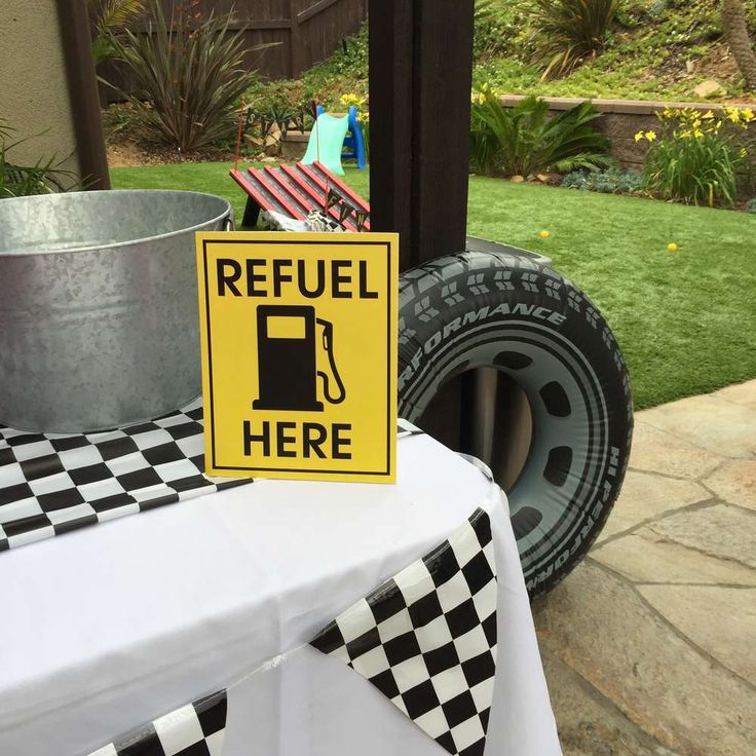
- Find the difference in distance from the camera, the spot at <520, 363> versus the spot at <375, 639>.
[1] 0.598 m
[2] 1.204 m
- 1
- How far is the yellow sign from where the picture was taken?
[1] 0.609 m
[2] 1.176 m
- 2
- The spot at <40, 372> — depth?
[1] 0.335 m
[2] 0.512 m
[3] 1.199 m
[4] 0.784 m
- 3
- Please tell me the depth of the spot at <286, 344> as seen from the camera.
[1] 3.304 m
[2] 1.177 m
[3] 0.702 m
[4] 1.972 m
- 2
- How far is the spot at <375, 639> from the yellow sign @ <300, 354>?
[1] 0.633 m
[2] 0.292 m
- 2
